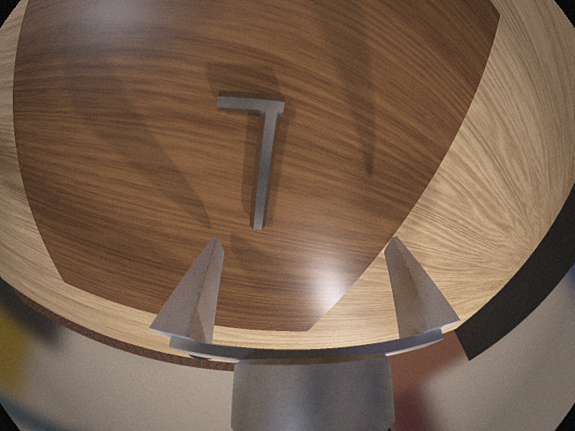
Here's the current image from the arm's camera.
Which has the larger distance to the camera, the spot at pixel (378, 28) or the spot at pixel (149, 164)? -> the spot at pixel (149, 164)
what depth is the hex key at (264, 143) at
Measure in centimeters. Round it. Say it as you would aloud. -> nine centimetres
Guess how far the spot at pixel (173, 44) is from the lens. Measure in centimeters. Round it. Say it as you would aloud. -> six centimetres
